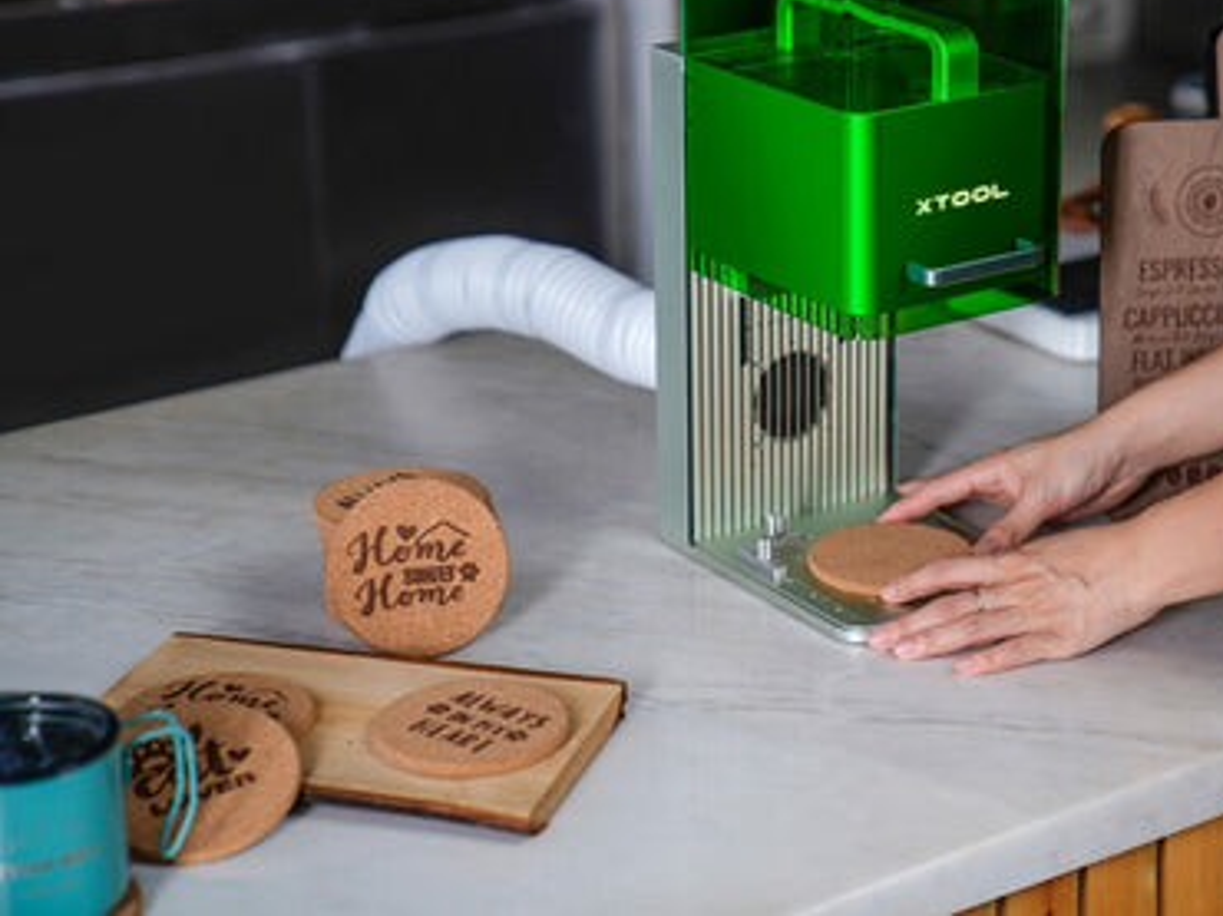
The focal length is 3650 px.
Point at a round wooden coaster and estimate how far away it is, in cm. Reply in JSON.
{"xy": [471, 729], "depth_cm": 185.8}
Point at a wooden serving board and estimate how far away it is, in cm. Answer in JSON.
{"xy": [381, 686], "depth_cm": 190.9}
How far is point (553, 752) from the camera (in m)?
1.848
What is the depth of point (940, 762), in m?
1.873
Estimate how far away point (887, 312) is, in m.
1.944
